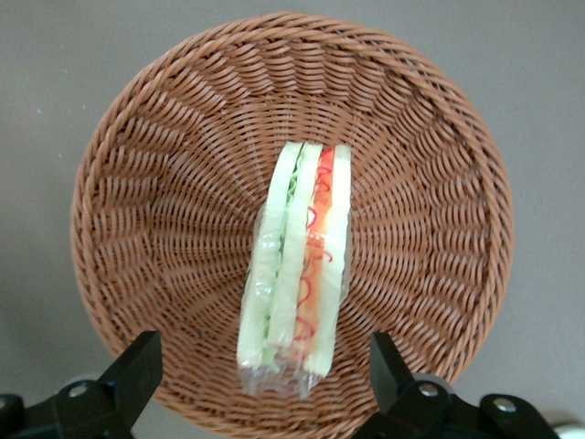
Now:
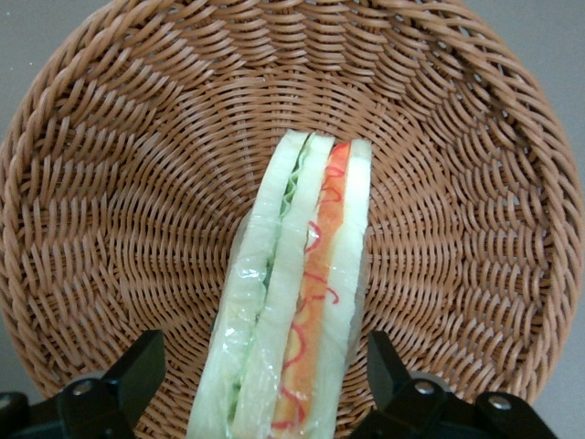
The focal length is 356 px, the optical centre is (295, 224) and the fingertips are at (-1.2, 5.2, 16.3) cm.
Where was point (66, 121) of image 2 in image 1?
[122, 149]
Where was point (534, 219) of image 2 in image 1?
[476, 194]
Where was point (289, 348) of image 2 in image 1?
[301, 291]
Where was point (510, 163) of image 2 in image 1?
[454, 153]
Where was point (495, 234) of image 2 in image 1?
[452, 209]
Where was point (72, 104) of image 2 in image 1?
[126, 136]
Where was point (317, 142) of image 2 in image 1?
[309, 149]
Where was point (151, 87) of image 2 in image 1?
[181, 118]
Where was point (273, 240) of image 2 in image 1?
[283, 221]
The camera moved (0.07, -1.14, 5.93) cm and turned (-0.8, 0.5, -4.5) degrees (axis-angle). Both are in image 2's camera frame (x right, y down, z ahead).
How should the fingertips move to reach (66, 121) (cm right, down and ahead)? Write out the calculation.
Same point in image 1: (122, 149)
Lens distortion: small
Without the rotation = (122, 149) rotated by (0.8, -0.5, 4.5) degrees = (124, 130)
Disparity in x = 124 - 66 = 58 px
Pixels from centre = 124 - 295 = -171 px
Depth = (focal length · move right - pixels from centre · move ahead) / disparity = (356 · 0.07 - (-171) · 5.93) / 58 = (24.92 - (-1014.03)) / 58 = 1038.95 / 58 = 17.9 cm
Right of the camera ≈ -11.7 cm
Down from the camera ≈ -5.2 cm
From the fingertips = (right, down, depth) - fingertips = (-11.7, -5.2, 17.9) - (-1.2, 5.2, 16.3) = (-10.5, -10.4, 1.6) cm
Would the fingertips close on that exact spot? no
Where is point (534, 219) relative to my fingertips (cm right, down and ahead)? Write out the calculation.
Same point in image 1: (476, 194)
Lens distortion: small
Without the rotation = (476, 194) rotated by (0.8, -0.5, 4.5) degrees = (474, 203)
Disparity in x = 474 - 534 = -60 px
Pixels from centre = 474 - 295 = 179 px
Depth = (focal length · move right - pixels from centre · move ahead) / disparity = (356 · 0.07 - 179 · 5.93) / (-60) = (24.92 - 1061.47) / (-60) = -1036.55 / (-60) = 17.3 cm
Right of the camera ≈ 11.8 cm
Down from the camera ≈ -0.3 cm
From the fingertips = (right, down, depth) - fingertips = (11.8, -0.3, 17.3) - (-1.2, 5.2, 16.3) = (13.0, -5.5, 1.0) cm
Would the fingertips close on that exact spot? no
